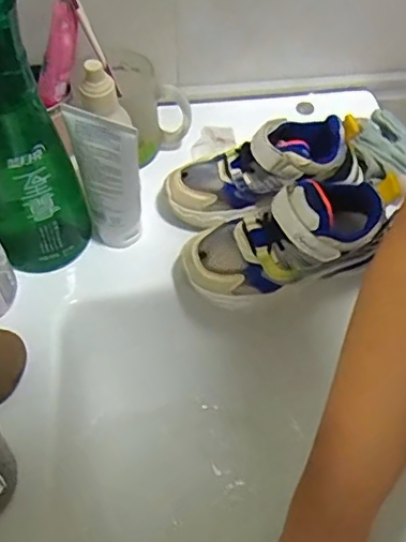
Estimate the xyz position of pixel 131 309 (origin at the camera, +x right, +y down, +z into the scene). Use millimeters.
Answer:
(-65, 34, 549)

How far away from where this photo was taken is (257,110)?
0.674 meters

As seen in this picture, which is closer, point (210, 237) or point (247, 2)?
point (210, 237)

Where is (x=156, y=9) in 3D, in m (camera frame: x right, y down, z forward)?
(-0.043, -0.241, 0.547)

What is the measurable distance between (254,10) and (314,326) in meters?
0.318

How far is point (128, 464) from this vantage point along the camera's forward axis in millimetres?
552

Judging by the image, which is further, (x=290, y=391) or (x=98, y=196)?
(x=290, y=391)

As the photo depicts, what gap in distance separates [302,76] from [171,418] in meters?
0.386

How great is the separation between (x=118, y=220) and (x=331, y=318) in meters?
0.219

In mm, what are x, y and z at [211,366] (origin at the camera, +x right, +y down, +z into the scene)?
(8, 89, 575)

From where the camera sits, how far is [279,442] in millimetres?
574

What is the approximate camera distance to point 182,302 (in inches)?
22.09

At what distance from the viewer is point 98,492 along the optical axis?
0.539 metres

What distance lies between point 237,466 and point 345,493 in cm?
15.8

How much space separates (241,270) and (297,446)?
183 mm

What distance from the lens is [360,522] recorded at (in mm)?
431

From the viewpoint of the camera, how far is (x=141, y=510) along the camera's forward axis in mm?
546

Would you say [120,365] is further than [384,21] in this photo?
No

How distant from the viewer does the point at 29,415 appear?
525 mm

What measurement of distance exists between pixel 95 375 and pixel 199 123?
11.64 inches

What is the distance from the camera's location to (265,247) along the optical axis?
50.3 centimetres
